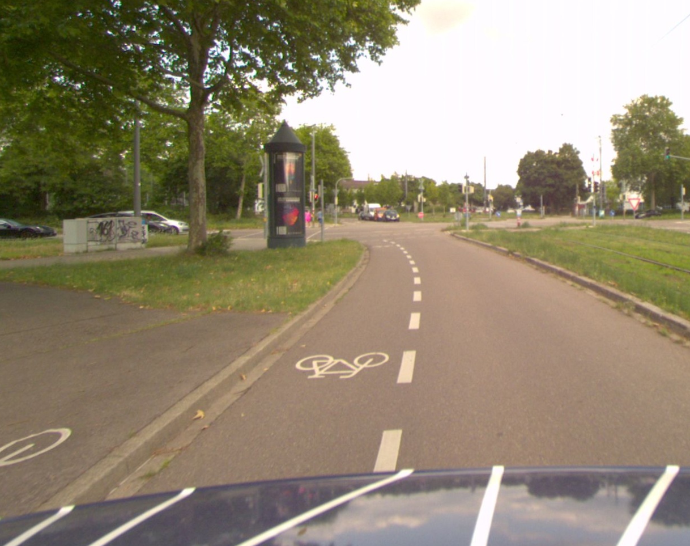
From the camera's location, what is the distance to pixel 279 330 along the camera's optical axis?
742 cm

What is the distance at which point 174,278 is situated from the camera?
13.2m

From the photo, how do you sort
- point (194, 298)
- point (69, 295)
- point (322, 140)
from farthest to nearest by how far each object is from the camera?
point (322, 140), point (69, 295), point (194, 298)

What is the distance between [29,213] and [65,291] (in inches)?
1952

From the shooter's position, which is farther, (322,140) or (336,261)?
(322,140)

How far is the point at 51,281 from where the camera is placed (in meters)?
13.9

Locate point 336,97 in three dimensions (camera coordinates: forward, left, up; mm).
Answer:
(20673, 212, 6908)

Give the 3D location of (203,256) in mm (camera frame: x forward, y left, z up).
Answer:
(16037, 3550, 545)

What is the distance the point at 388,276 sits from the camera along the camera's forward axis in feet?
41.7

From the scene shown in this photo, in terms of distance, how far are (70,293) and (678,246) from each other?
18230 mm

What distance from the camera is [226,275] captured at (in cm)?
1314

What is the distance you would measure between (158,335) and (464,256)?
1095cm

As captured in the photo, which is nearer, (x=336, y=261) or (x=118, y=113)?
(x=336, y=261)

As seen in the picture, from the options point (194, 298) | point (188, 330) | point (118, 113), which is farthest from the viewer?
point (118, 113)

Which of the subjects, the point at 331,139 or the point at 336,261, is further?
the point at 331,139

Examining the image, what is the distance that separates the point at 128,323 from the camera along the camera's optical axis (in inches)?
346

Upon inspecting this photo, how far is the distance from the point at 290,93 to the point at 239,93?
2.06 m

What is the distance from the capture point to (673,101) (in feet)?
200

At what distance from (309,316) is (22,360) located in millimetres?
3088

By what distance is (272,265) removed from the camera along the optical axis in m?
15.2

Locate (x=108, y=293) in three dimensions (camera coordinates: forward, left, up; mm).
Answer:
(11145, 3974, -286)

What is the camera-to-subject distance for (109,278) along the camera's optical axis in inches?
544

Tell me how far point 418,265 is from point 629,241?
11819mm
